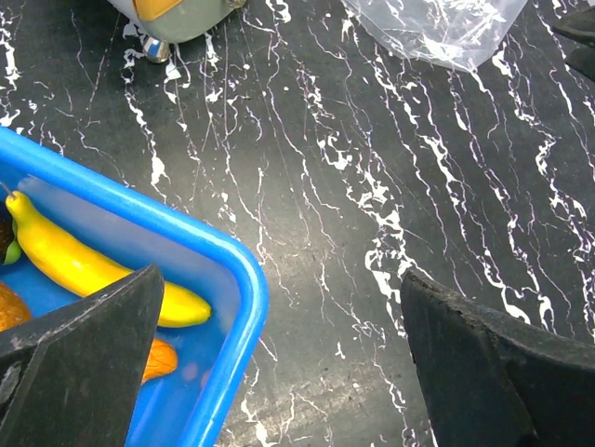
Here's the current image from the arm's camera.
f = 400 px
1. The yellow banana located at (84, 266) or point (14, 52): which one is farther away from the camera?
point (14, 52)
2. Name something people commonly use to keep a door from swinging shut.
A doorstop
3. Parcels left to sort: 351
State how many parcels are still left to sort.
351 parcels
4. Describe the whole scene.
A dark gripper is open above a black surface with white marble-like veins. On the left is a blue bin holding a yellow banana and some orange and green items. Along the top edge are a clear plastic item and part of a rounded grey and yellow object.
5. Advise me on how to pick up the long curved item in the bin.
Grip it gently around the middle and lift it straight up so it clears the bin's rim.
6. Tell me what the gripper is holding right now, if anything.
Nothing, it looks empty.
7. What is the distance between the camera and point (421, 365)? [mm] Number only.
126
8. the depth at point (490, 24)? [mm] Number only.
569
